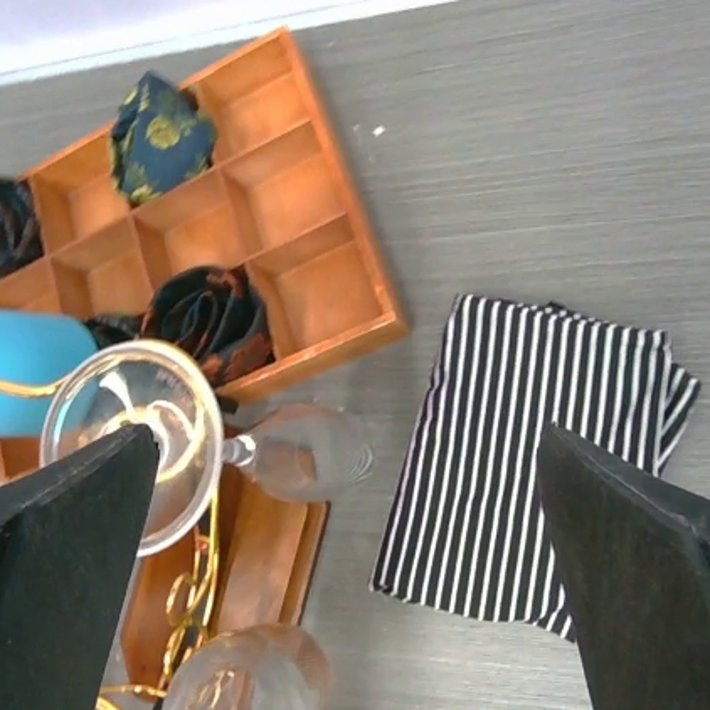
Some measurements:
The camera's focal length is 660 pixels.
> Is the striped cloth near (468, 547) on the left or right of the gripper as seen in the photo?
right
> how much further forward from the jaw tips to the wooden tray near (273, 209)
(Unit: inches)
14.2
> Along the direction of approach, how far does the striped cloth near (468, 547) lie ahead of the tips, in inches?
4.2
> to reach the wooden tray near (273, 209) do the jaws go right?
Nope.
